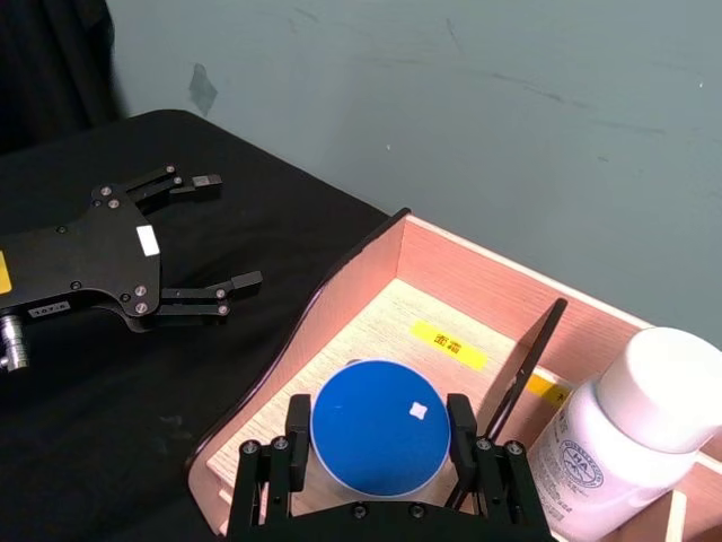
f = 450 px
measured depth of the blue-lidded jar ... 14.9 cm
